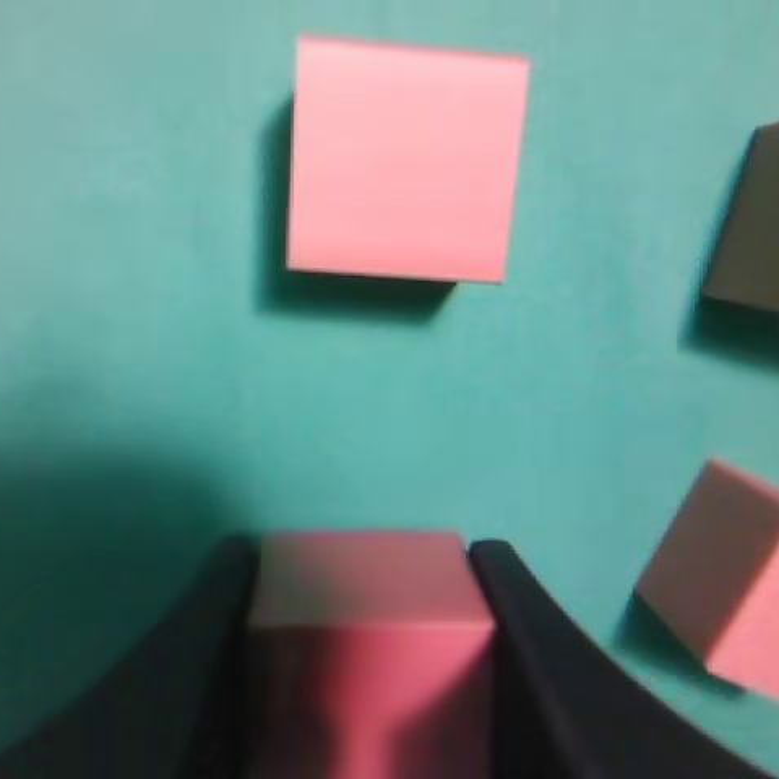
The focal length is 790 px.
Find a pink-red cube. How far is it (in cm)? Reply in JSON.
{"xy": [370, 624], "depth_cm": 9.4}
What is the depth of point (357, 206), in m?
0.116
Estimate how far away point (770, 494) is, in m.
0.139
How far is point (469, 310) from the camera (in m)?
0.149
